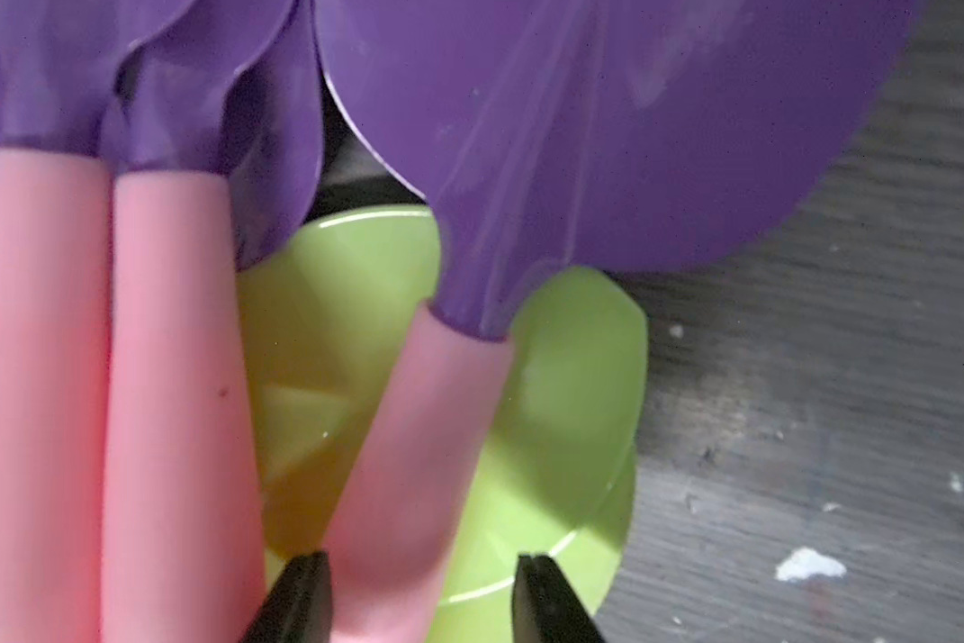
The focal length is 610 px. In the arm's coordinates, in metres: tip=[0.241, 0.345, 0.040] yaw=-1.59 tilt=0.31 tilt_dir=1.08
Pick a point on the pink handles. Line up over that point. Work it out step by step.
Pink handles: at (12, 442)
Where the gripper would land: (440, 583)
Error right in the picture: about -0.058 m
Error up in the picture: about 0.025 m
Picture right, in the arm's axes = (cos(yaw), sin(yaw)) = (cos(-1.59), sin(-1.59)) = (-0.019, -1.000)
Picture up, in the arm's axes = (-sin(yaw), cos(yaw)) = (1.000, -0.019)
Move = error right * picture right + error up * picture up = -0.058 * (-0.019, -1.000) + 0.025 * (1.000, -0.019) = (0.026, 0.058) m
New position = tip + move = (0.241, 0.345) + (0.026, 0.058) = (0.267, 0.403) m
Distance to move = sqrt(0.026^2 + 0.058^2) = 0.064 m
Lined up already (within 0.02 m)? 0.064 >= 0.02, so no
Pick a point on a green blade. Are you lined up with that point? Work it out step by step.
Green blade: at (574, 404)
Where the gripper would land: (440, 583)
Error right in the picture: about 0.018 m
Error up in the picture: about 0.022 m
Picture right, in the arm's axes = (cos(yaw), sin(yaw)) = (cos(-1.59), sin(-1.59)) = (-0.019, -1.000)
Picture up, in the arm's axes = (-sin(yaw), cos(yaw)) = (1.000, -0.019)
Move = error right * picture right + error up * picture up = 0.018 * (-0.019, -1.000) + 0.022 * (1.000, -0.019) = (0.022, -0.018) m
New position = tip + move = (0.241, 0.345) + (0.022, -0.018) = (0.263, 0.327) m
Distance to move = sqrt(0.022^2 + (-0.018)^2) = 0.028 m
Lined up (within 0.02 m)? 0.028 >= 0.02, so no
